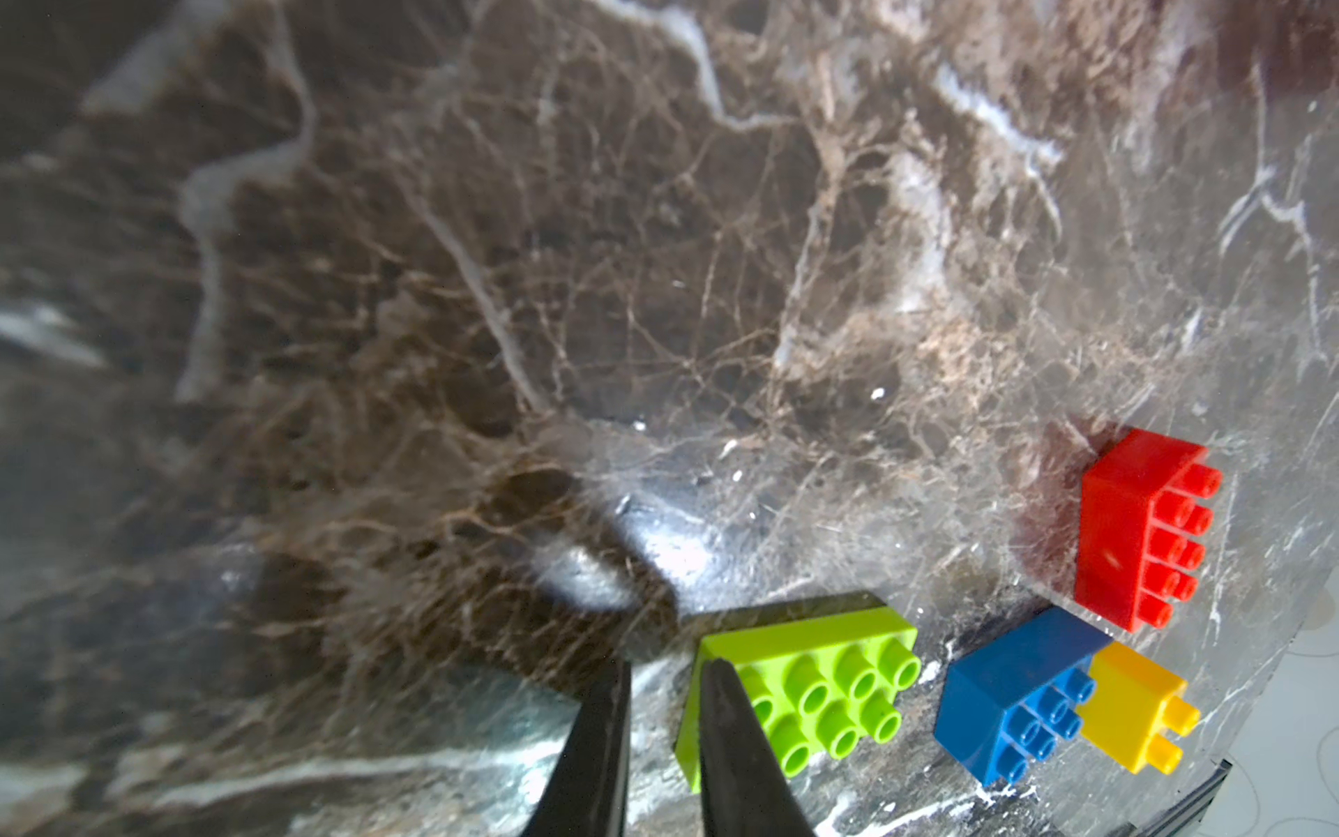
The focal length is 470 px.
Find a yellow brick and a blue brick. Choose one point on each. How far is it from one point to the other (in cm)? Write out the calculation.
Yellow brick: at (1137, 707), depth ≈ 15.4 cm
Blue brick: at (1015, 687), depth ≈ 15.2 cm
Gap across the image ≈ 4.3 cm
Depth gap = 15.4 − 15.2 = 0.2 cm
Distance = √(gap across the image² + depth gap²) = √(4.3² + 0.2²) = 4.3 cm
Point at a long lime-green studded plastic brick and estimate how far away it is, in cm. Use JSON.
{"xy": [825, 672], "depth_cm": 11.0}
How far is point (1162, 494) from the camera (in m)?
0.15
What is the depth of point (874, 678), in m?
0.11
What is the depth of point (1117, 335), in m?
0.15
